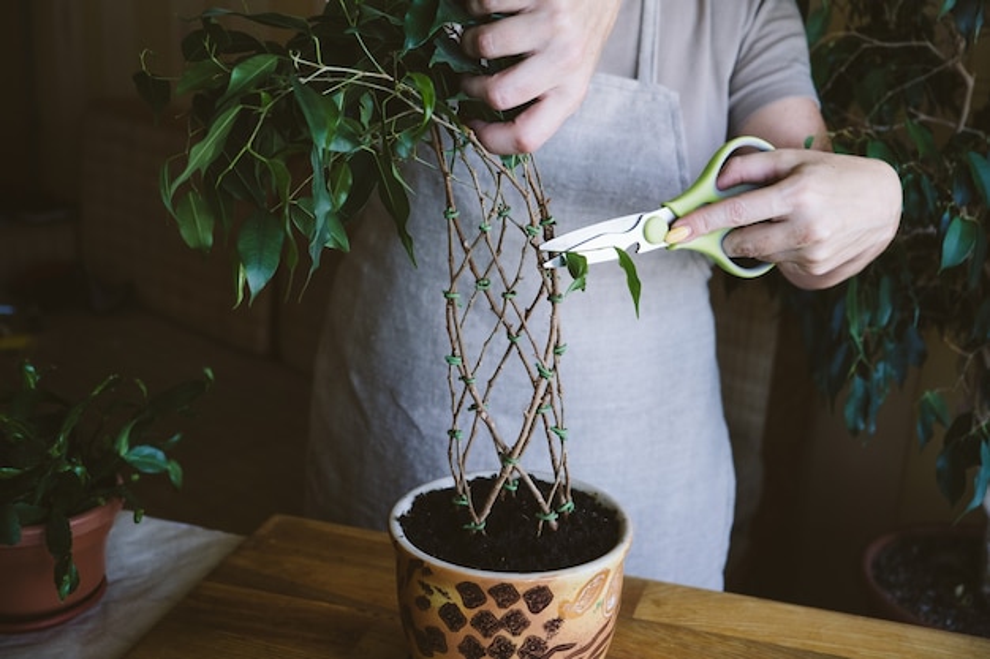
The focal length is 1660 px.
depth reading for the scissors seen at (x=661, y=222)	125 cm
